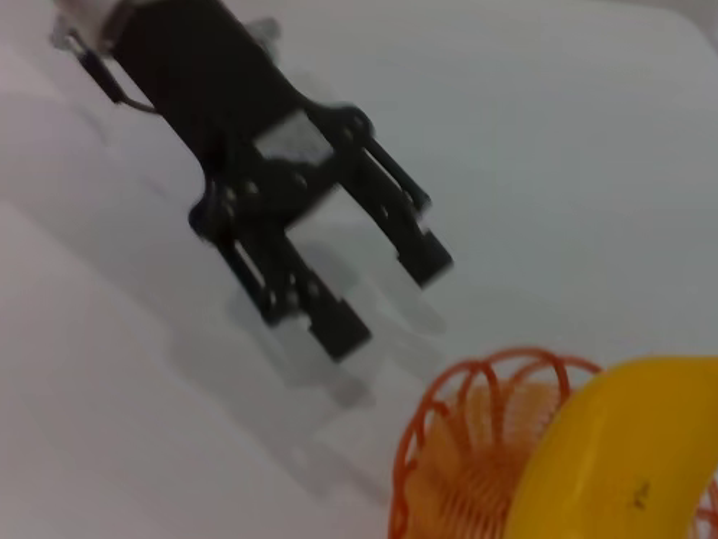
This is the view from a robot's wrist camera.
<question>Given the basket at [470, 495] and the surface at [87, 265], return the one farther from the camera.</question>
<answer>the surface at [87, 265]</answer>
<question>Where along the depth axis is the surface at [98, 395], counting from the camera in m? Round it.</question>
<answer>roughly 0.35 metres</answer>
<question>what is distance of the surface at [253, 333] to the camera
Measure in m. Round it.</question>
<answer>roughly 0.39 metres</answer>
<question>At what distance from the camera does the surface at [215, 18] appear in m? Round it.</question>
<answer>roughly 0.33 metres</answer>
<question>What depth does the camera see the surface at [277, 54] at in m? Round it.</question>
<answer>roughly 0.54 metres</answer>
